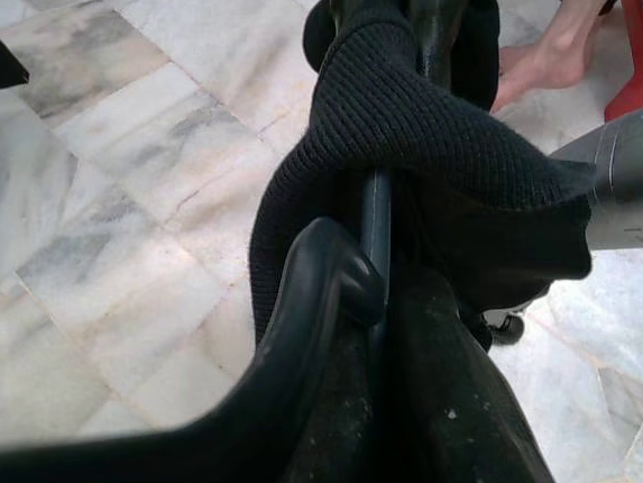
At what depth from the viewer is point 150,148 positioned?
3.294ft

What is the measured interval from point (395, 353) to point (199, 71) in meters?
1.12

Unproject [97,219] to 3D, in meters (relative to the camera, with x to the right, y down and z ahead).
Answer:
(-0.470, -0.046, 0.955)

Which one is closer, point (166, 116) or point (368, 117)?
point (368, 117)

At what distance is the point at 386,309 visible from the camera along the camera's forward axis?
0.256 feet

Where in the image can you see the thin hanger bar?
[377, 212]

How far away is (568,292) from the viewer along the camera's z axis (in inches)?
33.87

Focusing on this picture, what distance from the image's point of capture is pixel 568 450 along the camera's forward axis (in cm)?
76.9

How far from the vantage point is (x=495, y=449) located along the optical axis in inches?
2.32

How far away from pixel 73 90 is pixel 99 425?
753 millimetres

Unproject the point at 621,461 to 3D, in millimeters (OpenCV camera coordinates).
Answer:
(504, 369, 762)

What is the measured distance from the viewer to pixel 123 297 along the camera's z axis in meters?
0.90

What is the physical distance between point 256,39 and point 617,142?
3.140 feet

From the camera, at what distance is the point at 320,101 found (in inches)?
3.72

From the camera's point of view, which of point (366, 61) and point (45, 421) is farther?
point (45, 421)

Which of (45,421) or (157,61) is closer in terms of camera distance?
(45,421)

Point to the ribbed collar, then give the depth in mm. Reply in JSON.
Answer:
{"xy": [409, 119], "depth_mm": 82}

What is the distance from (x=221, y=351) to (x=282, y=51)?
27.47 inches

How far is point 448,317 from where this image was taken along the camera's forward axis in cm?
7.0
